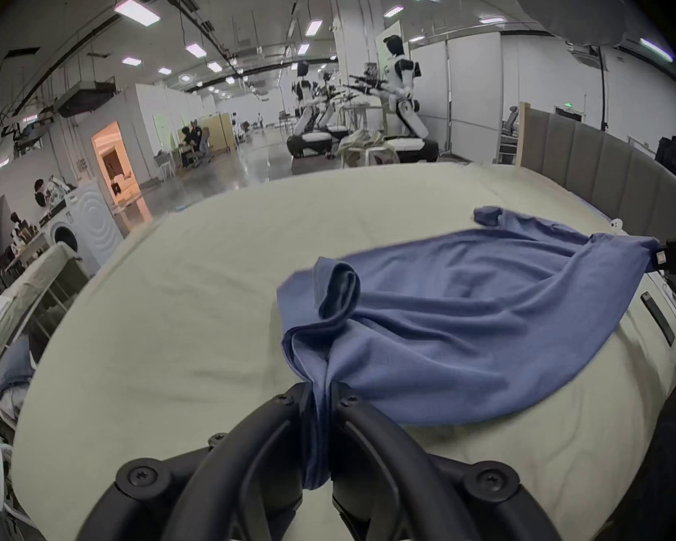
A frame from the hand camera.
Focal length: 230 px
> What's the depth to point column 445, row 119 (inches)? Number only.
109.4
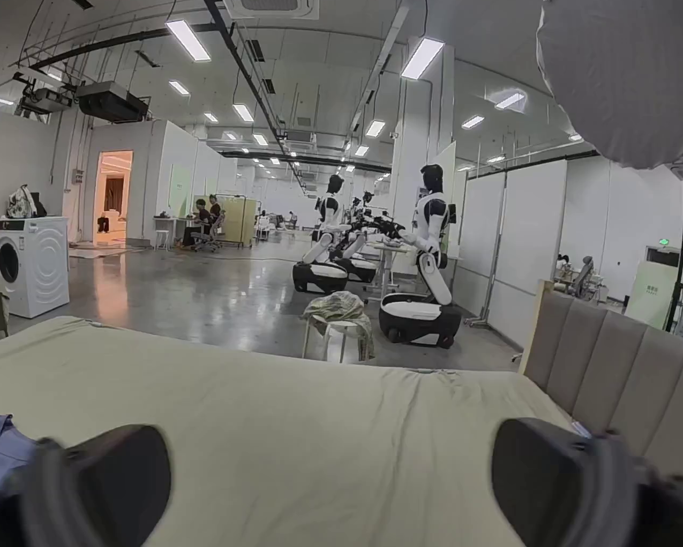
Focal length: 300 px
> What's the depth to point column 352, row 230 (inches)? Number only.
153.0
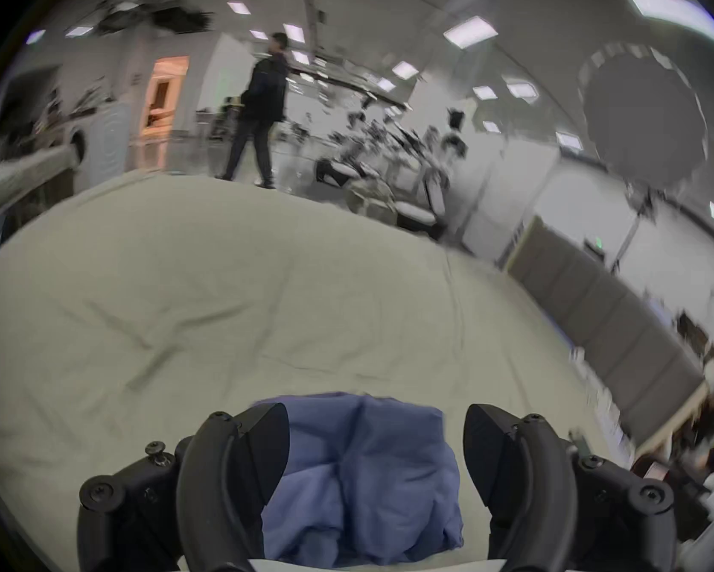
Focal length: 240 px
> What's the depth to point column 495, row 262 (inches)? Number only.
103.0
